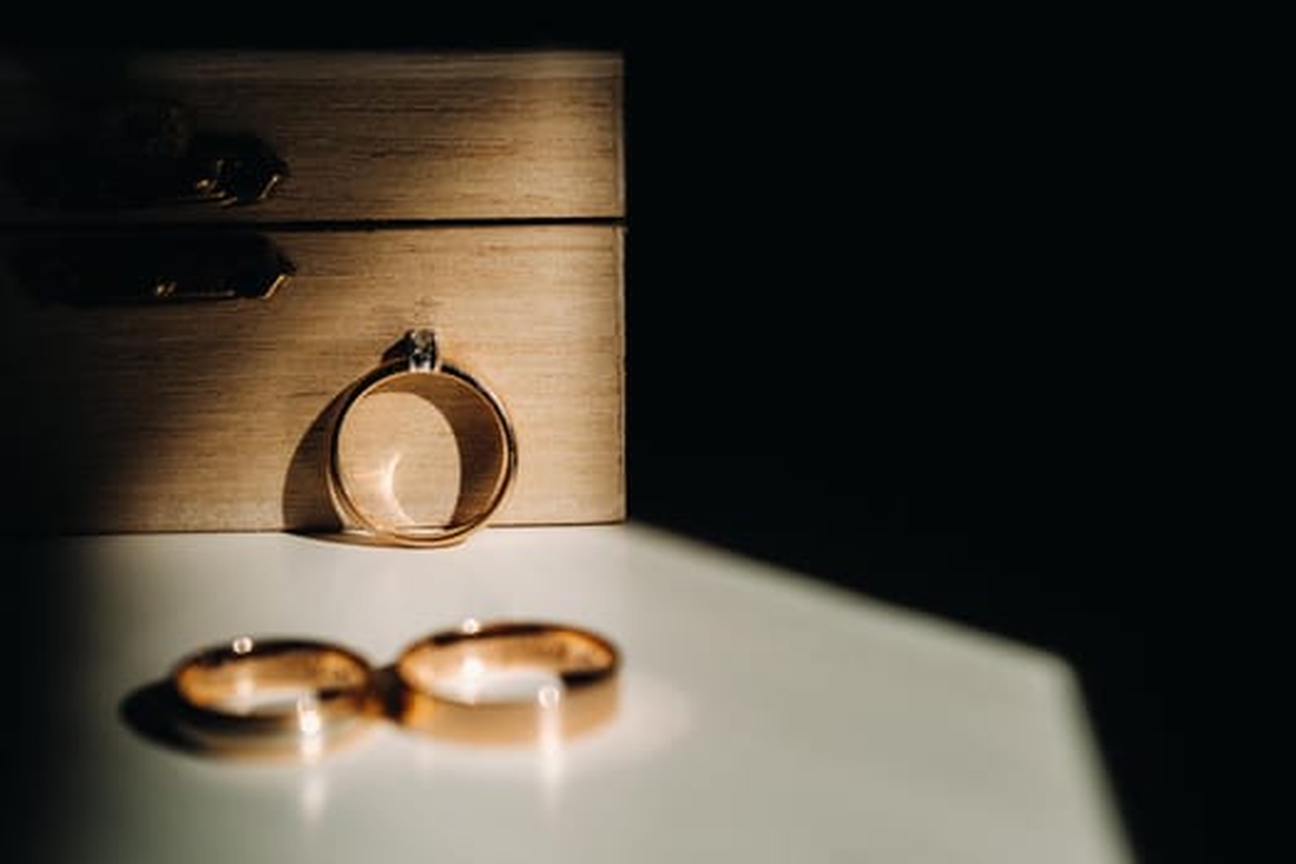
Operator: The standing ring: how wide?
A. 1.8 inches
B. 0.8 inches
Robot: B
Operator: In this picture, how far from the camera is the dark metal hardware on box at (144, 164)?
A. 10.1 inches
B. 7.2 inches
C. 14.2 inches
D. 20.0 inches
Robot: A
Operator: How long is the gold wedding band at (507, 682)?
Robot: 0.8 inches.
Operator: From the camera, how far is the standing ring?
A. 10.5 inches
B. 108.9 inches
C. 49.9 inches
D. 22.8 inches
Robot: A
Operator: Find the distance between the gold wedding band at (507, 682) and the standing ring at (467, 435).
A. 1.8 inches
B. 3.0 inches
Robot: A
